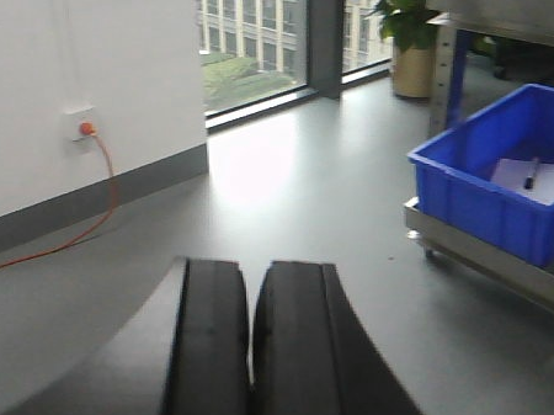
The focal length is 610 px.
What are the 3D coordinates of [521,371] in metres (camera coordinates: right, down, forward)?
(0.489, 0.327, 1.290)

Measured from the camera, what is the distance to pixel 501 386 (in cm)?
126.0

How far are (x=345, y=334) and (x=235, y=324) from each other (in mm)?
17

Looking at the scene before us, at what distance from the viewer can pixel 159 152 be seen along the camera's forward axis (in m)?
1.97

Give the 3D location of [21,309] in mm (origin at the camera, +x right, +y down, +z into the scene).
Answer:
(-632, 253, 1487)

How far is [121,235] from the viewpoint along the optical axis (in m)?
1.78

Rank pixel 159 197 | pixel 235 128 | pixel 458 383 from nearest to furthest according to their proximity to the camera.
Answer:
1. pixel 458 383
2. pixel 159 197
3. pixel 235 128

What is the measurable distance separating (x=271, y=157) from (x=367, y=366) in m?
2.17

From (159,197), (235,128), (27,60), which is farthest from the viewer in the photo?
(235,128)

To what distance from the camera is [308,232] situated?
1.77 meters

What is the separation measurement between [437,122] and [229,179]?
79.4 centimetres

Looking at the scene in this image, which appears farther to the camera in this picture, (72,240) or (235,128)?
(235,128)

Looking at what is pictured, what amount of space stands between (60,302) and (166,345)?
1534 millimetres

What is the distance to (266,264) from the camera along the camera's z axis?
1.64 metres

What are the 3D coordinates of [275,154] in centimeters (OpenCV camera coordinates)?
(-0.7, -19.8, 225.3)

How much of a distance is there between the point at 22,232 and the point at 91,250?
0.22m

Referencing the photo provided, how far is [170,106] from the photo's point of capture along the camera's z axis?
1938 millimetres

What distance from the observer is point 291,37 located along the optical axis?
8.757 ft

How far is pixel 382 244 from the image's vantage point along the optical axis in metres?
1.71

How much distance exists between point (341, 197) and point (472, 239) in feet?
1.92

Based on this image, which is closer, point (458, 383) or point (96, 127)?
point (458, 383)

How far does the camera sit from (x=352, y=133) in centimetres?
239.4

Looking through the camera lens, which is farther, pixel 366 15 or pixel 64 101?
pixel 366 15
